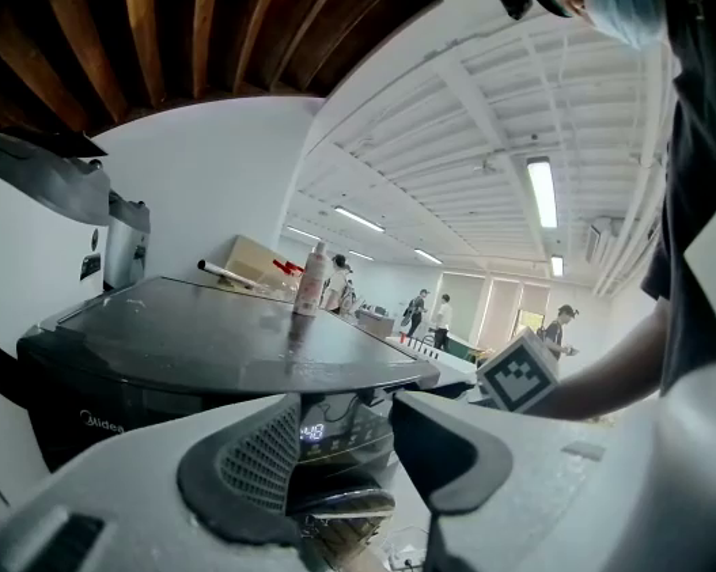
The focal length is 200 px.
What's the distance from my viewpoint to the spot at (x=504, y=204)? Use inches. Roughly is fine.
About 97 inches.

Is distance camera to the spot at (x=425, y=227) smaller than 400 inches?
Yes.

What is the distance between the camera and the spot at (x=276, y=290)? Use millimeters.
About 963 millimeters.

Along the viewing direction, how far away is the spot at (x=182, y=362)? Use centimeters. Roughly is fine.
About 15 centimeters.

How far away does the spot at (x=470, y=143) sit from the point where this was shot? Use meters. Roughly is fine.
About 1.70 meters.

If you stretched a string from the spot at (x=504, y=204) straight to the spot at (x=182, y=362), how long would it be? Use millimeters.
About 3437 millimeters.

